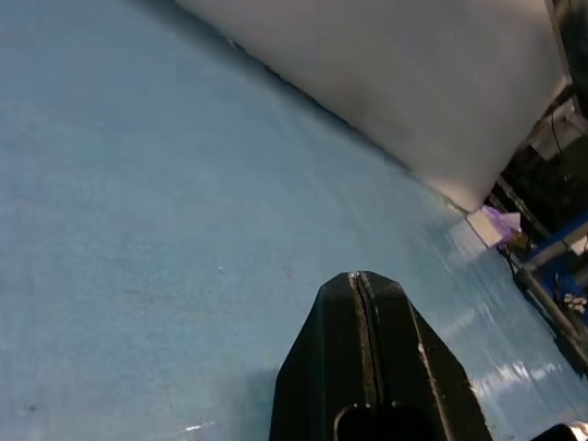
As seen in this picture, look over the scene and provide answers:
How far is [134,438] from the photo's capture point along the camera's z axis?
156 millimetres

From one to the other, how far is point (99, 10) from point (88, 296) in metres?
0.29

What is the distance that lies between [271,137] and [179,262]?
260 millimetres

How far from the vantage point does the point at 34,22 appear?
11.49 inches

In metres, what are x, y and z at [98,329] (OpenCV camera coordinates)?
(-0.078, 0.044, 0.175)

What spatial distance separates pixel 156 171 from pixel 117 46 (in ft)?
0.48

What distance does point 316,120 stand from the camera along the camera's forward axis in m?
0.63

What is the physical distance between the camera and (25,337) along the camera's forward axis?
154mm

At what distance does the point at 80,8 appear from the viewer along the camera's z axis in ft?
1.15

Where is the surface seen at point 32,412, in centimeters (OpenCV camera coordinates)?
(-8.4, 6.2, 14.0)

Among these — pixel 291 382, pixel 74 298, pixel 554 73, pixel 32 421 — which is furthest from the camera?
pixel 554 73

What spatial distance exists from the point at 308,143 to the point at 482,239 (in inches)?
25.47

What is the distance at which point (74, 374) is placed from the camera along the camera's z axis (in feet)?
0.51

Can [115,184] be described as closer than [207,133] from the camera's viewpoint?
Yes

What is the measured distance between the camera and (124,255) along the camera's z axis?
21.0 centimetres

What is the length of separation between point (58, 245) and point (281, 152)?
293 mm

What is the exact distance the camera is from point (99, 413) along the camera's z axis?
154mm

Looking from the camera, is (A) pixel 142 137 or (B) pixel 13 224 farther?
(A) pixel 142 137

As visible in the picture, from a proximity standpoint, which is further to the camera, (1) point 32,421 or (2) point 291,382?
(1) point 32,421

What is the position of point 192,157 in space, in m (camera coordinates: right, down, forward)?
(-0.074, -0.046, 0.319)

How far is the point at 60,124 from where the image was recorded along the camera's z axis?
24.2 cm

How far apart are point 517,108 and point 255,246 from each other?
2.475 feet

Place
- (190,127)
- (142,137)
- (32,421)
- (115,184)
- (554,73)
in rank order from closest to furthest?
1. (32,421)
2. (115,184)
3. (142,137)
4. (190,127)
5. (554,73)
